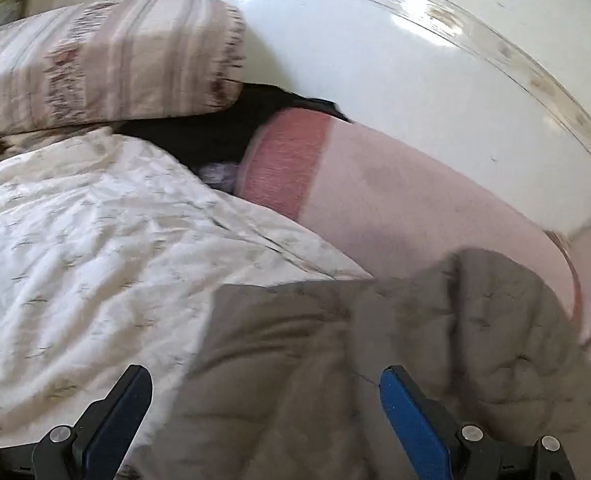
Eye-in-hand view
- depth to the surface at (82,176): 37.4 centimeters.
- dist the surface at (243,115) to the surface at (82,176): 28.6 centimeters.
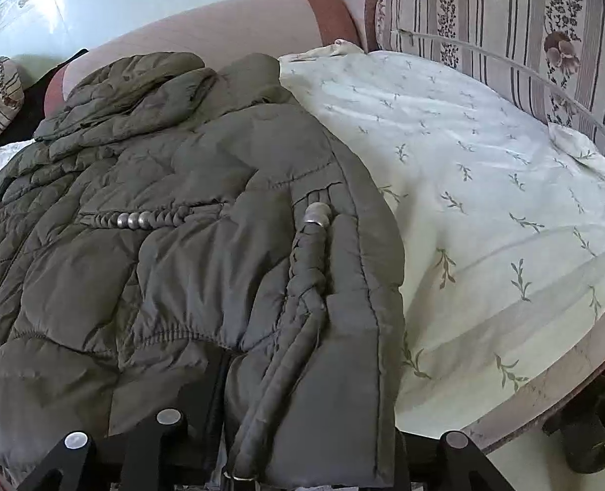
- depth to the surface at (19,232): 20.5 centimeters.
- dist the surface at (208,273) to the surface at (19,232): 24.1 centimeters.
